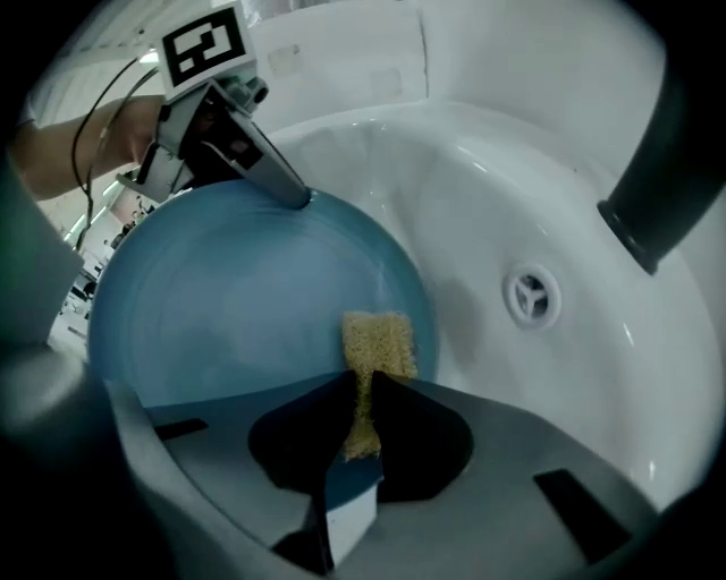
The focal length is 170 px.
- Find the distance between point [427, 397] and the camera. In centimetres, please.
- 6.8 centimetres
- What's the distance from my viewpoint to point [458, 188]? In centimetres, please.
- 8.8 centimetres
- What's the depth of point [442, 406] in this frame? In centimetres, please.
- 5.9 centimetres
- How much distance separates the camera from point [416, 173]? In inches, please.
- 5.1 inches
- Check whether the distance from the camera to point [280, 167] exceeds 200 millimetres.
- no
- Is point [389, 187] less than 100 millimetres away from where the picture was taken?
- no
